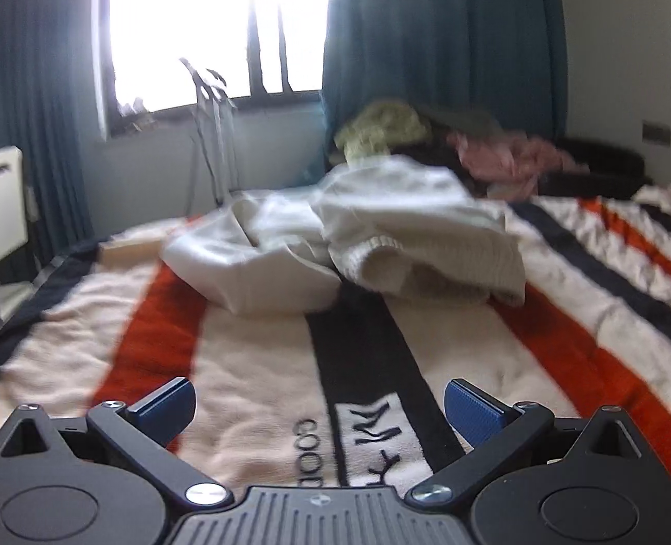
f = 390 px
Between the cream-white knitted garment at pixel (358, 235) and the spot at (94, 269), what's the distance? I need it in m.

0.42 m.

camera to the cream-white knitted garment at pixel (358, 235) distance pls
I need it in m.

0.41 m.

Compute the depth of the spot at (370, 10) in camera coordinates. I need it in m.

1.50 m.

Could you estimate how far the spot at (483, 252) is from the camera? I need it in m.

0.41 m.

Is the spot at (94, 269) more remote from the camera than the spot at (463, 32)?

No.

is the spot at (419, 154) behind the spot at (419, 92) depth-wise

No.

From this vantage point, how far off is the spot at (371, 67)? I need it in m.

1.61 m.

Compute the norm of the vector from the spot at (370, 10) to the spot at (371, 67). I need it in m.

0.30 m.

